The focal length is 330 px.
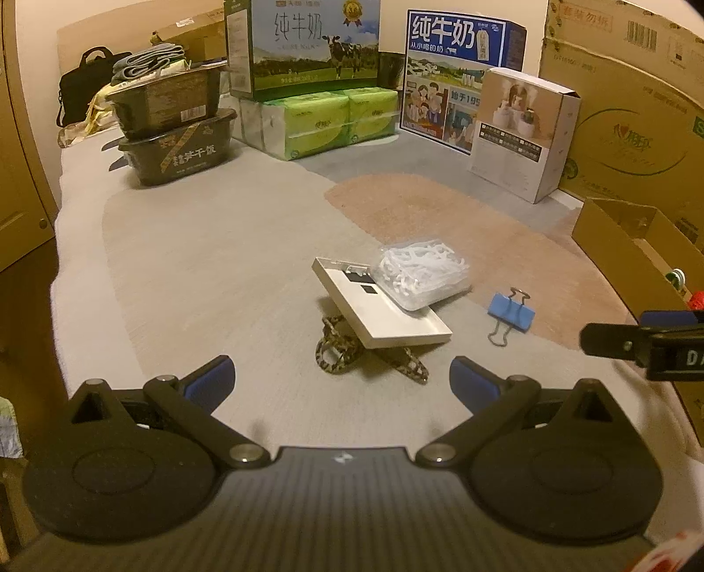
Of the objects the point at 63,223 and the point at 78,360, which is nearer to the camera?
the point at 78,360

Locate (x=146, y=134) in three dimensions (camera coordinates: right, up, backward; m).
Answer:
(-0.299, 0.220, -0.400)

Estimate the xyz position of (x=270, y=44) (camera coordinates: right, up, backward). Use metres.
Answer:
(-0.115, 0.372, -0.414)

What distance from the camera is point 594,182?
0.431 metres

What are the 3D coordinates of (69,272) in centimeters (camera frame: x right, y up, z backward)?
(-33.1, 0.8, -29.4)

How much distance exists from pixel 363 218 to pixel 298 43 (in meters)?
0.342

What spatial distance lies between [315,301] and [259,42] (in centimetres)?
42.0

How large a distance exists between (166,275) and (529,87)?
51.3cm

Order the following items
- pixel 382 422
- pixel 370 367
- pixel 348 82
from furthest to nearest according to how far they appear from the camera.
pixel 348 82, pixel 370 367, pixel 382 422

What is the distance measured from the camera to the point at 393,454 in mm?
60

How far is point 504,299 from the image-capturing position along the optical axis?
25.8 cm

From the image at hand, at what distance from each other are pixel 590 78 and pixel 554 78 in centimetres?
7.1

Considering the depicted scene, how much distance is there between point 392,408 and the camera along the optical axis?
20.4 centimetres

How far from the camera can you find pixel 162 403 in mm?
75

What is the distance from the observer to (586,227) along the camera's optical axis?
0.338m

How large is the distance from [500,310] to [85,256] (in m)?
0.464

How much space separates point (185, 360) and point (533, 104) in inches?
20.16

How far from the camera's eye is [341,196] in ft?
1.356

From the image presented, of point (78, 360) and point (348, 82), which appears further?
point (348, 82)

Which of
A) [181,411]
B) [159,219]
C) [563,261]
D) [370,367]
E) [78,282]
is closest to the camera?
[181,411]

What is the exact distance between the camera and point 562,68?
37.5cm

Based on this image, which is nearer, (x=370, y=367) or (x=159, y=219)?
(x=370, y=367)

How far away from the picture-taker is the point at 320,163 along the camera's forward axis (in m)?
0.494
